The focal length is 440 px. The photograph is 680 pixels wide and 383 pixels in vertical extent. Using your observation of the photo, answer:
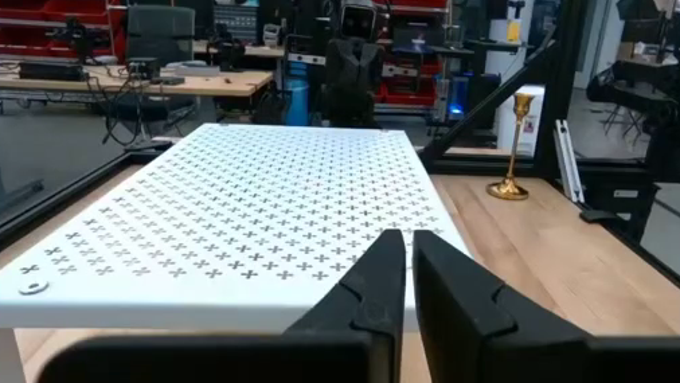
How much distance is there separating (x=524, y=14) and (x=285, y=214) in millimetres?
4391

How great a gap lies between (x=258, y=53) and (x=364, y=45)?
13.340 feet

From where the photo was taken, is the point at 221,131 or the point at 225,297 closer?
the point at 225,297

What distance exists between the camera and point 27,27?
4514 mm

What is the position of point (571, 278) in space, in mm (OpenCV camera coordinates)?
(252, 95, 457)

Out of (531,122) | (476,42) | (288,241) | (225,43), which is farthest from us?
(476,42)

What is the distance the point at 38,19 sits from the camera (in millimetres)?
4463

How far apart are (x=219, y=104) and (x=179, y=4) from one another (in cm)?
273.4

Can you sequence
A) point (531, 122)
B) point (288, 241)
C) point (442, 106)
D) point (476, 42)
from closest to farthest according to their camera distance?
1. point (288, 241)
2. point (531, 122)
3. point (476, 42)
4. point (442, 106)

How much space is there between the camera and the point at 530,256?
49.9cm

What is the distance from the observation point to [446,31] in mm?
4187

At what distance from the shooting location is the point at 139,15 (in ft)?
10.231

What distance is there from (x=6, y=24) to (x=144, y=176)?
17.963 ft

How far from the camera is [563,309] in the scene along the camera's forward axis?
405mm

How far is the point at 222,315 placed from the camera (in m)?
0.181

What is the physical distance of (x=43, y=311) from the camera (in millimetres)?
181

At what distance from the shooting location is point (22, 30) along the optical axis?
4526 mm

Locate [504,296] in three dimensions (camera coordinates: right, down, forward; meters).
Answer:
(0.027, 0.017, 0.069)

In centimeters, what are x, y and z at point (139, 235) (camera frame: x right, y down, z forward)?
(-10.4, 2.3, 23.4)

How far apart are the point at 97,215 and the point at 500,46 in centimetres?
382.9

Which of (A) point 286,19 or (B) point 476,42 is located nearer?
(B) point 476,42

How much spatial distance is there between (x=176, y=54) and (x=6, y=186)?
4.487ft

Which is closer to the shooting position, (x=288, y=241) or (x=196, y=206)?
(x=288, y=241)
